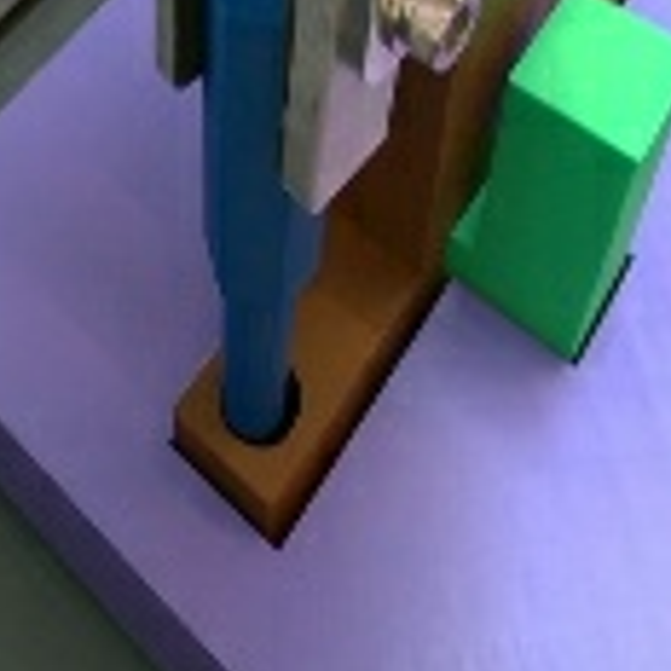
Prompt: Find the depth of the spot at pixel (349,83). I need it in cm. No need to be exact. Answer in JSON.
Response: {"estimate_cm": 13}

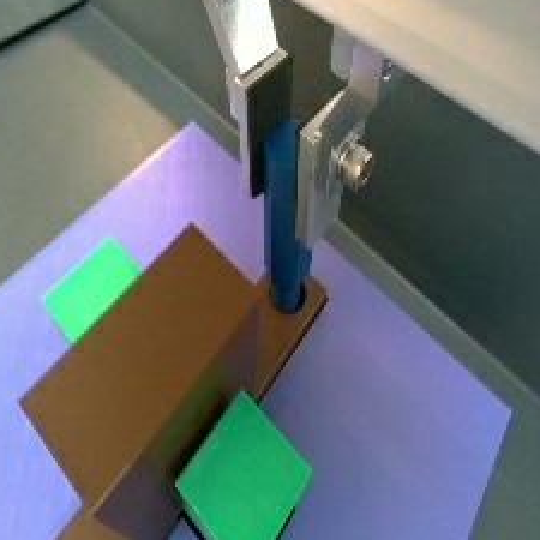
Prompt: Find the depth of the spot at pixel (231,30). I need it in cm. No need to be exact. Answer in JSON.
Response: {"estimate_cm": 12}

